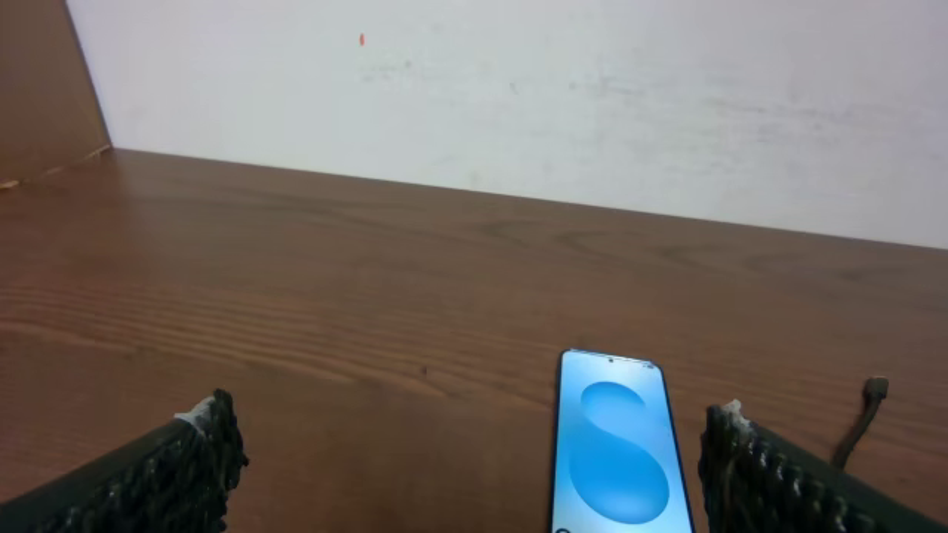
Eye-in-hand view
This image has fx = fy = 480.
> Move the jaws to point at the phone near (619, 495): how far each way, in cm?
7.7 cm to the right, then 15.3 cm down
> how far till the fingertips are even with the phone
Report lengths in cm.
10.8 cm
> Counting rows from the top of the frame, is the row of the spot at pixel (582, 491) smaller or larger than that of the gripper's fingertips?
larger
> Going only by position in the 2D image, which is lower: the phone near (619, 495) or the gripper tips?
the phone near (619, 495)
